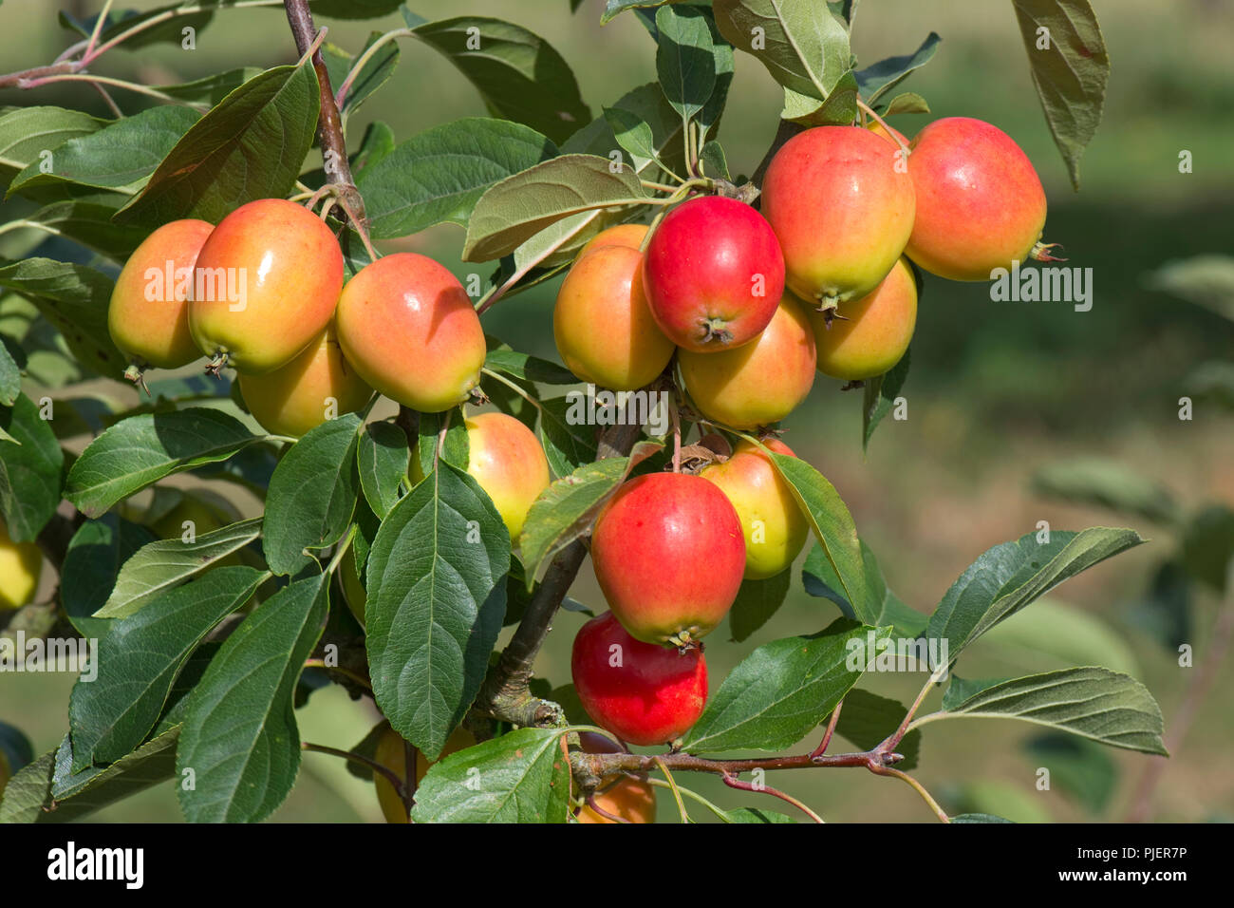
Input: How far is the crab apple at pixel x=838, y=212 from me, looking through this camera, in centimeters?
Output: 38
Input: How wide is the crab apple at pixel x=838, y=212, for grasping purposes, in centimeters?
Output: 3
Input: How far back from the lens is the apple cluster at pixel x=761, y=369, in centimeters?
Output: 39
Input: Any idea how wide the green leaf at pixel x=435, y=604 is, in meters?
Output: 0.03
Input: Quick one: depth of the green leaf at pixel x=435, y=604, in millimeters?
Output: 394
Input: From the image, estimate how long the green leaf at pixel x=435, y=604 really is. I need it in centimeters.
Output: 7
